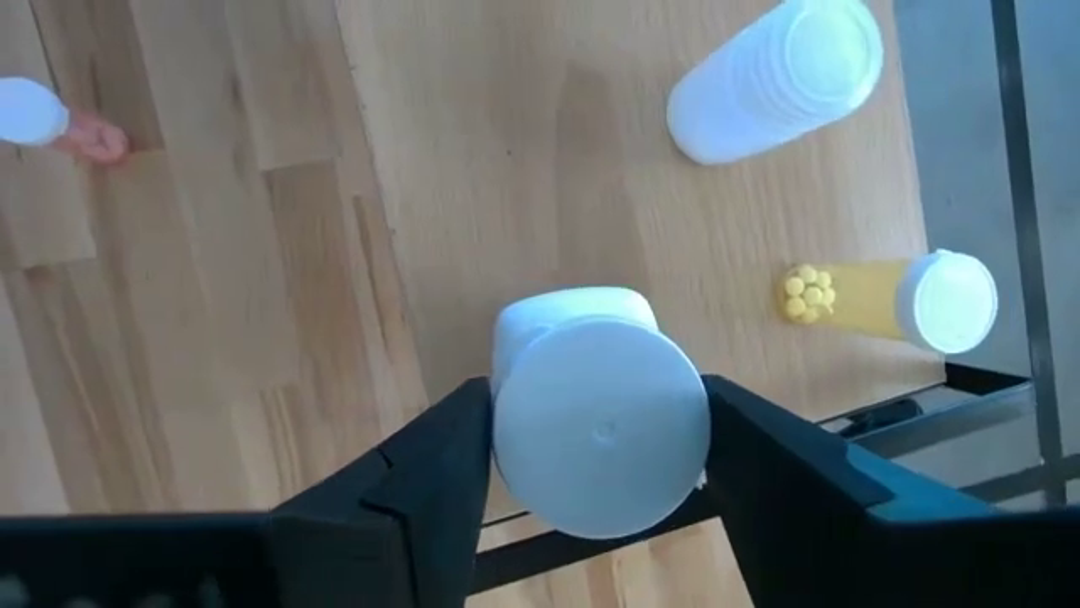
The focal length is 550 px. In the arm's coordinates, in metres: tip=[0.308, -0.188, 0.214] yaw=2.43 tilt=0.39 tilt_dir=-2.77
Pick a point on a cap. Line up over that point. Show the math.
Cap: pixel (599, 363)
Spot straight below the gripper: (604, 399)
Gap right in the image ≈ -0.006 m
Gap up in the image ≈ 0.008 m
Image right, in the arm's axes = (cos(yaw), sin(yaw)) = (cos(2.43), sin(2.43)) = (-0.757, 0.653)
Image up, in the arm's axes = (-sin(yaw), cos(yaw)) = (-0.653, -0.757)
Move = gap right × image right + gap up × image up = -0.006 × (-0.757, 0.653) + 0.008 × (-0.653, -0.757) = (-0.001, -0.010) m
Goal = tip + move = (0.308, -0.188) + (-0.001, -0.010) = (0.307, -0.198) m
Distance to move = √((-0.001)² + (-0.010)²) = 0.010 m
Lined up before the move (within 0.02 m)? 0.010 < 0.02, so yes
